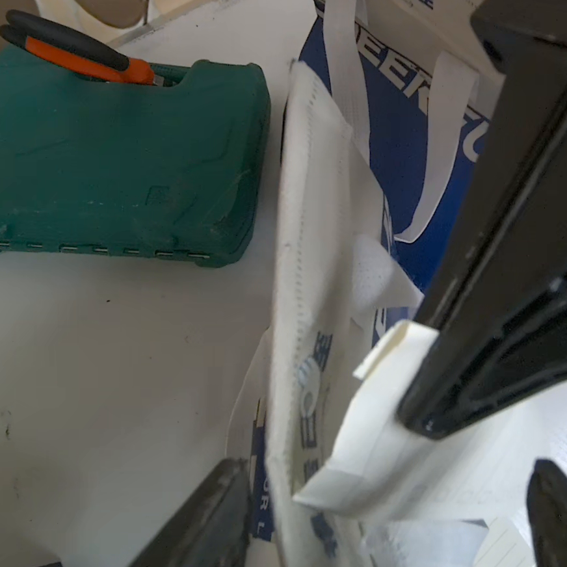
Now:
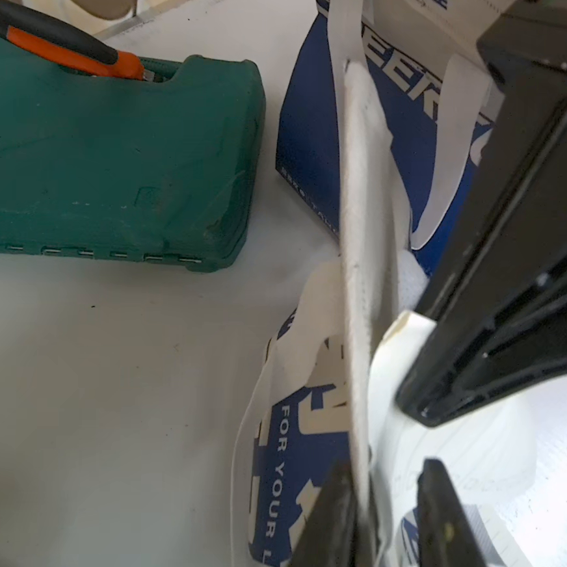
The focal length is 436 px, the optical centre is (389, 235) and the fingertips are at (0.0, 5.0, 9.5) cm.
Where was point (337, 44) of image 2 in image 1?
[333, 46]
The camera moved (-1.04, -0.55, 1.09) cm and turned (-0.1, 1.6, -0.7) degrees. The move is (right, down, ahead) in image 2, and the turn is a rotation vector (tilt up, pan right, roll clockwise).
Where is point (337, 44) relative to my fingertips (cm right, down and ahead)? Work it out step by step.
Match in image 1: (333, 46)
Lens distortion: small
Corrected for the turn = (333, 46) rotated by (0.1, -1.6, 0.7) degrees = (323, 44)
Disparity in x = 323 - 337 = -14 px
Pixels from centre = 323 - 389 = -66 px
Depth = (focal length * move right - pixels from centre * move ahead) / disparity = (436 * (-1.04) - (-66) * 1.09) / (-14) = (-453.44 - (-71.94)) / (-14) = -381.5 / (-14) = 27.2 cm
Right of the camera: about -3.2 cm
Down from the camera: about -11.2 cm
Offset = (right, down, depth) - fingertips = (-3.2, -11.2, 27.2) - (0.0, 5.0, 9.5) = (-3.2, -16.2, 17.7) cm
Between the fingers? no
